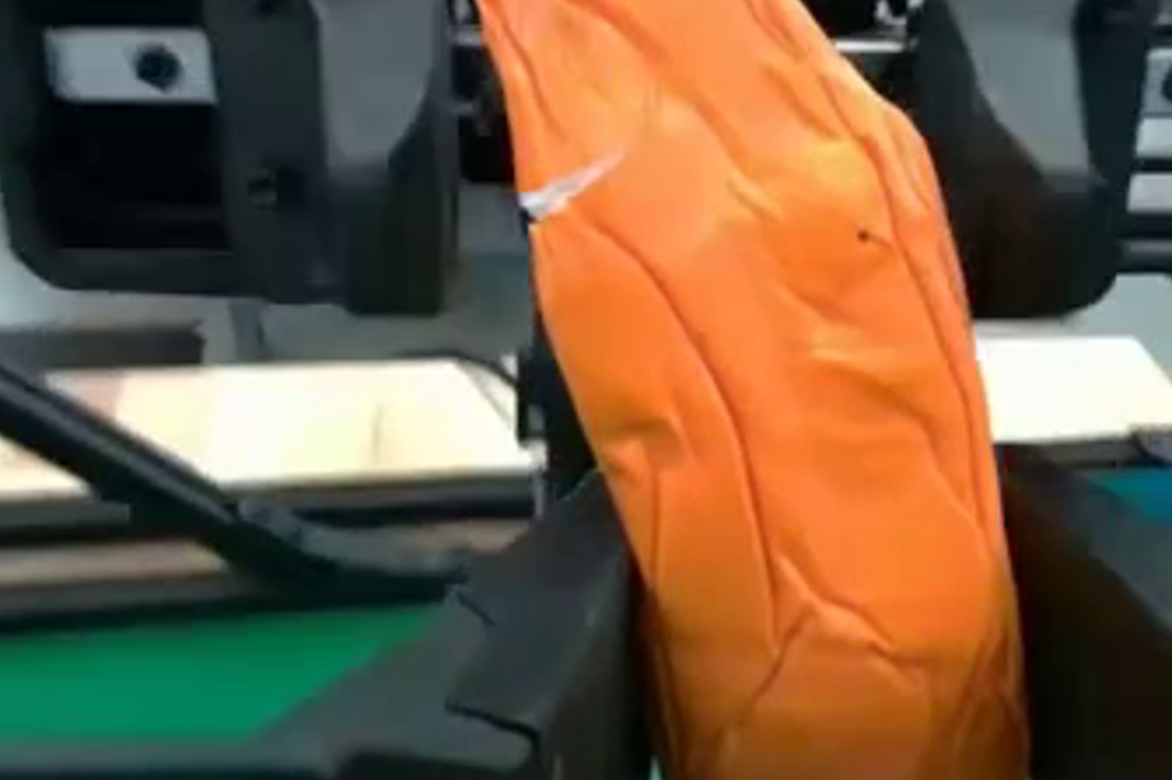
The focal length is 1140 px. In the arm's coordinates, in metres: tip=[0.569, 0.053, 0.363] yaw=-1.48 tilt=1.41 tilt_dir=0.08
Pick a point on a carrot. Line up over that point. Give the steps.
Carrot: pixel (767, 393)
Going straight down, the gripper lands at: (802, 510)
Offset right in the picture ≈ -0.006 m
Offset up in the picture ≈ -0.014 m, ignoring height (the point only appears above the landing spot because of the viewpoint)
Picture right, in the arm's axes = (cos(yaw), sin(yaw)) = (cos(-1.48), sin(-1.48)) = (0.091, -0.996)
Picture up, in the arm's axes = (-sin(yaw), cos(yaw)) = (0.996, 0.091)
Move = offset right × picture right + offset up × picture up = -0.006 × (0.091, -0.996) + (-0.014) × (0.996, 0.091) = (-0.014, 0.005) m
New position = tip + move = (0.569, 0.053) + (-0.014, 0.005) = (0.555, 0.058) m
Distance to move = √((-0.014)² + 0.005²) = 0.015 m
Already lined up (within 0.02 m)? 0.015 < 0.02, so yes
